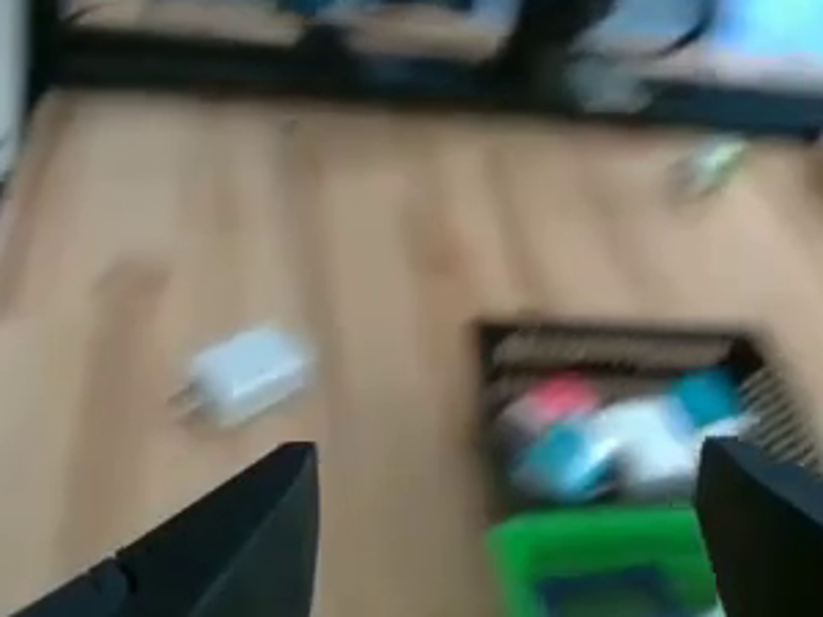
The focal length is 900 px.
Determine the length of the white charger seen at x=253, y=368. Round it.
6 cm
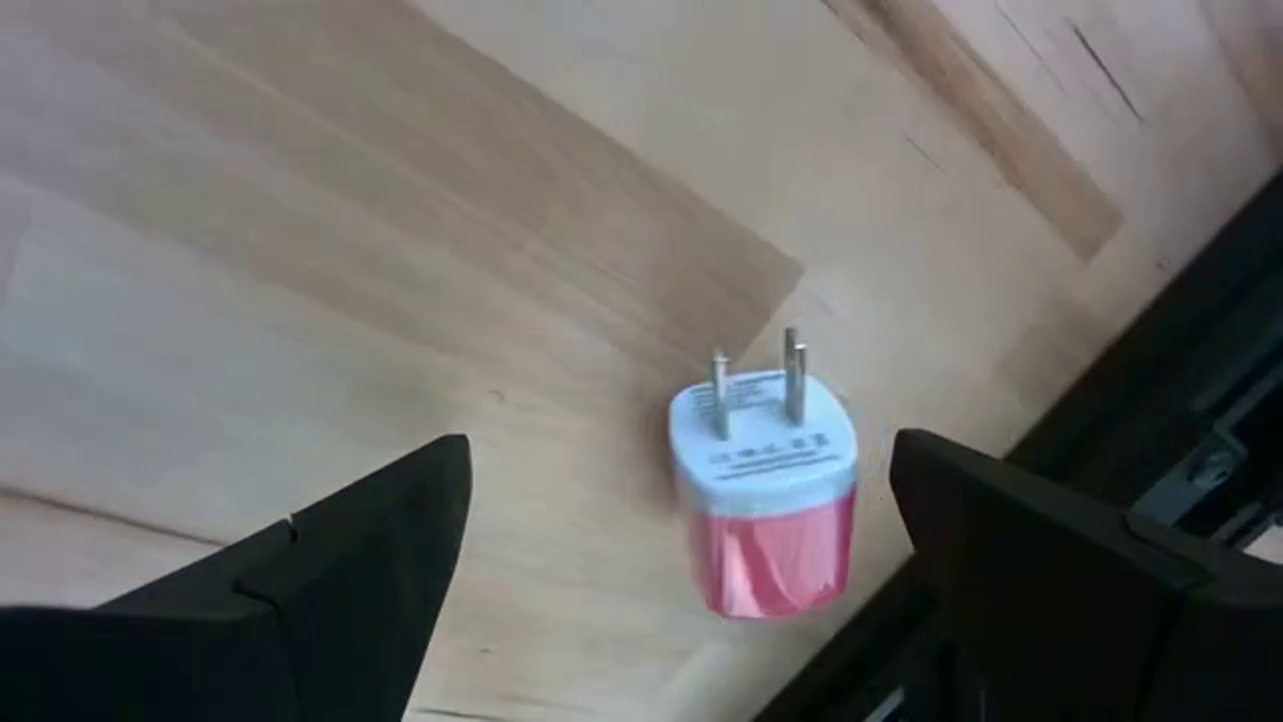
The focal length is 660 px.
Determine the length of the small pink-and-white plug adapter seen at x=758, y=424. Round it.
4 cm
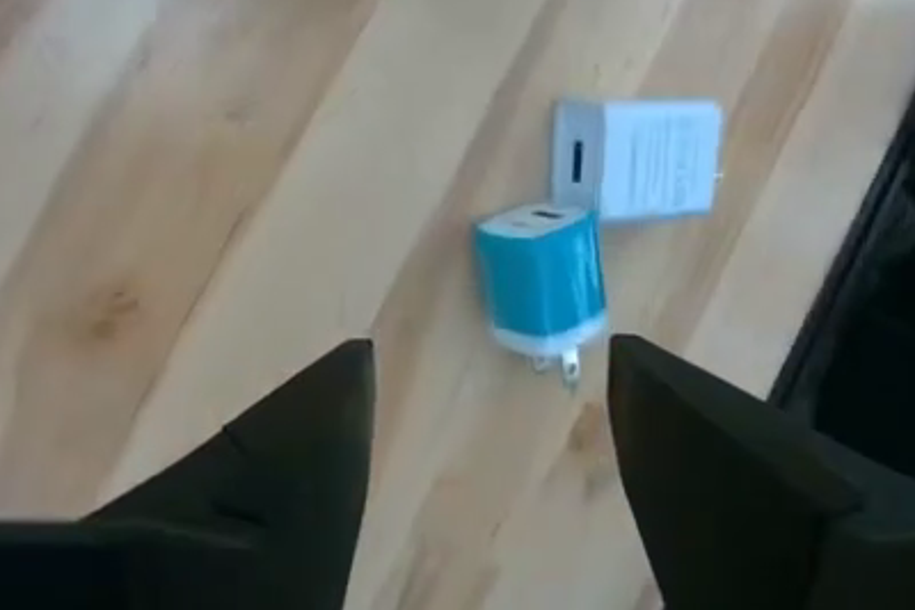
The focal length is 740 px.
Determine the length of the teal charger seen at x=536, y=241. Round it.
4 cm
